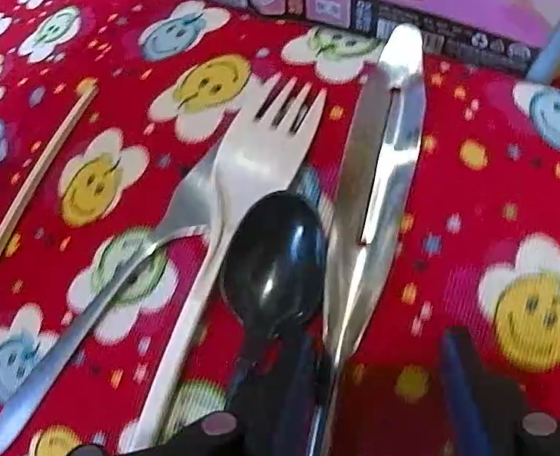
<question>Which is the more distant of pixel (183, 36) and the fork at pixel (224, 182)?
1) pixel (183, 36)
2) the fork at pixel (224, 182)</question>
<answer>1</answer>
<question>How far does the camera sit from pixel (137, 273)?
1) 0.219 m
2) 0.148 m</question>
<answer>2</answer>
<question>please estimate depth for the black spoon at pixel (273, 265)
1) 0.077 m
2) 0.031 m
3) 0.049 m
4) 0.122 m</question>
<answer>4</answer>
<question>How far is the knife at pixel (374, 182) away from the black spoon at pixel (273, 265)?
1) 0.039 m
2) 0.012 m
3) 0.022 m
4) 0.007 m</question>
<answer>1</answer>
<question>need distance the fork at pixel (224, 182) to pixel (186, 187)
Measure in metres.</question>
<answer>0.022 m.</answer>
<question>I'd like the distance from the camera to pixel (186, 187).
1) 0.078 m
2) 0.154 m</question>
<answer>2</answer>
